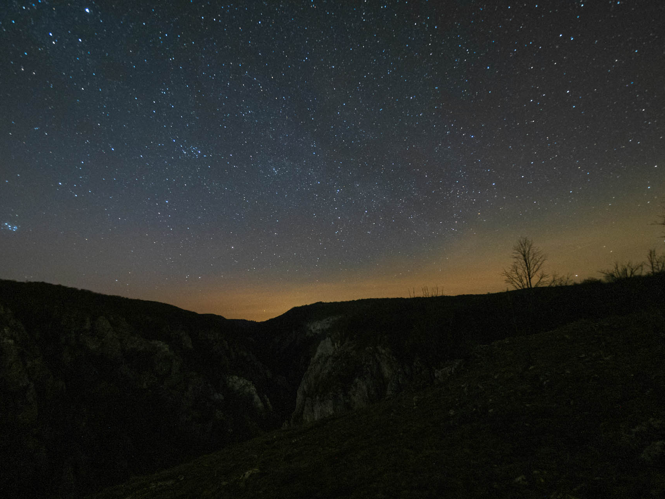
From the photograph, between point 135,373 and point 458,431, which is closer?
point 458,431

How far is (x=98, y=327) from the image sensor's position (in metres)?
34.4

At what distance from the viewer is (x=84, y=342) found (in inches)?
1283

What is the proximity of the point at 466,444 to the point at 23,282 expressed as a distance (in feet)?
162

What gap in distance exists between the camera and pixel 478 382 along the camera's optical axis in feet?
32.5

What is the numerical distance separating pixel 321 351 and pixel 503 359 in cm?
2650

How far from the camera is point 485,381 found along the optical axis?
32.0ft

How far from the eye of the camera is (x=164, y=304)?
177 ft

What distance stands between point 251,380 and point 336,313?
27013 millimetres

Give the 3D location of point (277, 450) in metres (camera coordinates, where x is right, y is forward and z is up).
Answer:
(-1.71, 8.61, -6.31)

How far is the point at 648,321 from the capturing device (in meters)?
11.2

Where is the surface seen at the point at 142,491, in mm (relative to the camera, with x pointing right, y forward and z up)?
(-5195, 7602, -6669)

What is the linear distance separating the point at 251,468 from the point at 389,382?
52.0 feet

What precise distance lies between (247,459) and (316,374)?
22681 mm

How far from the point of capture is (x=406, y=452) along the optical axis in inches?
244

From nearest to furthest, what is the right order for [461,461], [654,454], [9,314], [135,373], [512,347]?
[654,454], [461,461], [512,347], [9,314], [135,373]

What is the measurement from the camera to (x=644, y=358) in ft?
26.1

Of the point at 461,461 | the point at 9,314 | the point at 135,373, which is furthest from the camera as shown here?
the point at 135,373

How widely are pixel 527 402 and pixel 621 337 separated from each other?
21.9ft

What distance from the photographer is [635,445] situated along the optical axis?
174 inches

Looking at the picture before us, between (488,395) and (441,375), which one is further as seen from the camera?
(441,375)

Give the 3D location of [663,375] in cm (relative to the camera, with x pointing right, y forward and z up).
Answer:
(808, 660, -310)

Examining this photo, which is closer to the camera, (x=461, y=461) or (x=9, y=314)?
(x=461, y=461)
